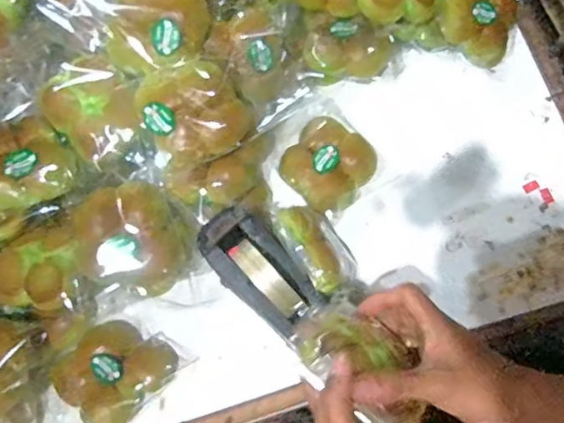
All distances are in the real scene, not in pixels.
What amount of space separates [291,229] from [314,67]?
0.757 ft

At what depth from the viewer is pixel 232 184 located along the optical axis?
0.663 metres

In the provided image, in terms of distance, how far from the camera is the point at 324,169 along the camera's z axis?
68.6 cm

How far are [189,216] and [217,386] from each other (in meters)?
0.203

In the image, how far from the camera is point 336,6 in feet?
2.269

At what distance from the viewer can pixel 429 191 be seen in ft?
2.280

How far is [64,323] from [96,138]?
0.217m

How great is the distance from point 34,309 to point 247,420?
0.271 meters

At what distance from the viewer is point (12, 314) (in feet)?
2.165

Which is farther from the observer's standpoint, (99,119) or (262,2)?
(262,2)

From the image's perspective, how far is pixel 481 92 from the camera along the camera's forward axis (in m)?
0.722

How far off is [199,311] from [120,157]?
0.206 meters

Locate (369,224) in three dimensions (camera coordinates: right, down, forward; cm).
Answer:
(11.3, 1.7, 69.1)

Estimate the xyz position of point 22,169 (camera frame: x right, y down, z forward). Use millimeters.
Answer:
(-278, -44, 642)

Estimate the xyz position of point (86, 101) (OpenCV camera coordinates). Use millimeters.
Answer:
(-220, -126, 673)

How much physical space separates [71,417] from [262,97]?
439 mm

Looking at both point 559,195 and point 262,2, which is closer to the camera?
point 559,195

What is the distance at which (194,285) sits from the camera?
708 millimetres

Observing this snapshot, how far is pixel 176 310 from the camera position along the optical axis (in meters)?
0.700

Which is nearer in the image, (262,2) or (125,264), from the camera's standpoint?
(125,264)

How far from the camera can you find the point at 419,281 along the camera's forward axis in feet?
2.196
